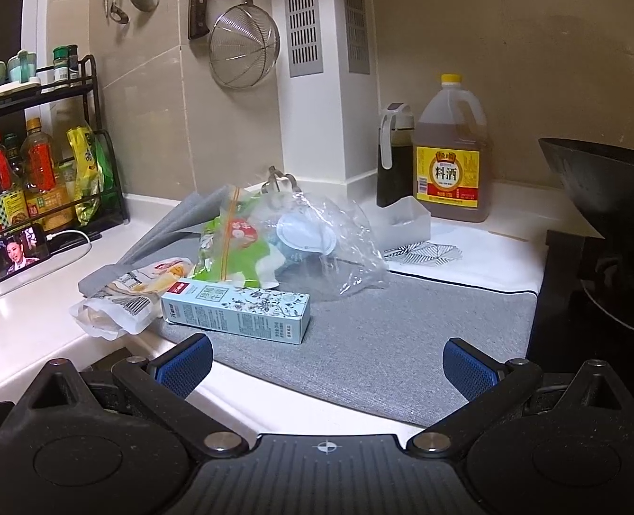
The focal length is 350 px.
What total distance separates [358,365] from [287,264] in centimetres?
15.2

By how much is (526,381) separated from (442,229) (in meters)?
0.425

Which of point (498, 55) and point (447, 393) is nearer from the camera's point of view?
point (447, 393)

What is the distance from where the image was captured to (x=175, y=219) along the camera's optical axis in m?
0.528

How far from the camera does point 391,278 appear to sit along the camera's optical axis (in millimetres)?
388

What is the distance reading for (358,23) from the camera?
57.8 centimetres

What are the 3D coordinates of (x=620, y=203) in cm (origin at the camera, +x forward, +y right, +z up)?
(20.4, 24.1, 4.3)

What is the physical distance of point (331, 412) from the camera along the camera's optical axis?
0.233 meters

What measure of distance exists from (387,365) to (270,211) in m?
0.246

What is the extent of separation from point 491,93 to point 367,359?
0.550 m

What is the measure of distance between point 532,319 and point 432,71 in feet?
1.713

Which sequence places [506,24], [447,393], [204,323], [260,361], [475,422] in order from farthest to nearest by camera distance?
[506,24], [204,323], [260,361], [447,393], [475,422]

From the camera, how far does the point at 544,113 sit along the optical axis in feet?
1.647

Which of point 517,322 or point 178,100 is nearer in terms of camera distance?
point 517,322

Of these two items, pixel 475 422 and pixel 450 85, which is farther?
pixel 450 85

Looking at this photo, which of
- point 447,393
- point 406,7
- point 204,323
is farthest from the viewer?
point 406,7

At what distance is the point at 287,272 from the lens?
37.7cm

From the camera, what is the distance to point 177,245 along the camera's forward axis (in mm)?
510

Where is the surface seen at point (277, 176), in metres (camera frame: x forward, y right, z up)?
(0.691, -0.079, 0.161)

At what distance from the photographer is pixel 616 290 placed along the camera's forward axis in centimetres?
29.2

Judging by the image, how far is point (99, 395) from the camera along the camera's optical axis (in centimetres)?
7.6

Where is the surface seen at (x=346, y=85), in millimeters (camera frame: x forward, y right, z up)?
(592, 52, 312)

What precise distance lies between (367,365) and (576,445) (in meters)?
0.217
